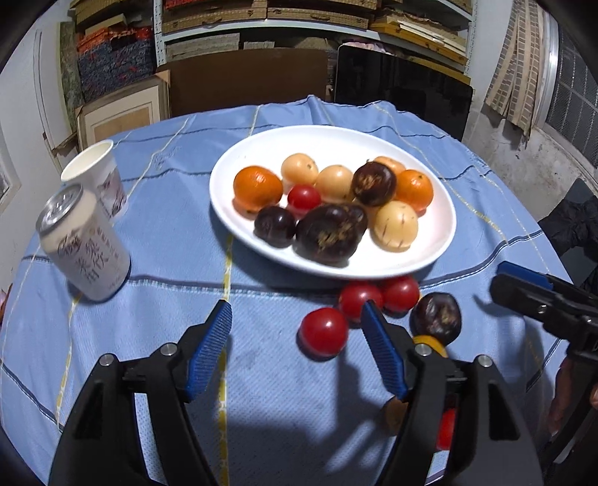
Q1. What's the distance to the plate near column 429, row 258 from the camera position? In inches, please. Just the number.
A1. 6

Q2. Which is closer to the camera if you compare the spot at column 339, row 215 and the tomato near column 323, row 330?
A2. tomato near column 323, row 330

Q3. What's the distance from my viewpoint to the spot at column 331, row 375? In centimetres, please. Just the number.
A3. 13

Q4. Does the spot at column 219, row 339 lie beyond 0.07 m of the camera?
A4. yes

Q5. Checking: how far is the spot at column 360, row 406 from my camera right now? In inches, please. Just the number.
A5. 5

